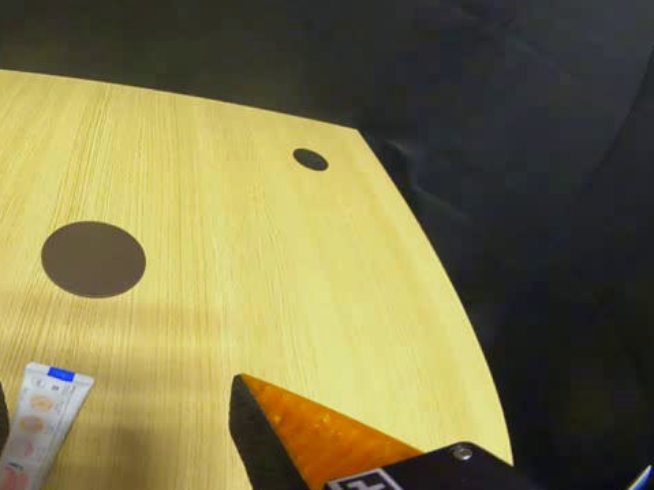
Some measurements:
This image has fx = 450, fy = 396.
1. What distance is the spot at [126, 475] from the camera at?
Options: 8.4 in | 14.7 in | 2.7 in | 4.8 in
8.4 in
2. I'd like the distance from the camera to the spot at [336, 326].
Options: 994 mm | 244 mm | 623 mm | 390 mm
390 mm
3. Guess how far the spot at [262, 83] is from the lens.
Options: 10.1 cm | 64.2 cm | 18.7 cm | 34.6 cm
64.2 cm
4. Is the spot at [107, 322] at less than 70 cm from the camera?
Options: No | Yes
Yes
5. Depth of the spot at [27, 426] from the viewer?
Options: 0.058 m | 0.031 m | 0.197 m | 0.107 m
0.197 m
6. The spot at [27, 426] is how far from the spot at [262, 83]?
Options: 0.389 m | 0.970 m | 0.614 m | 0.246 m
0.614 m
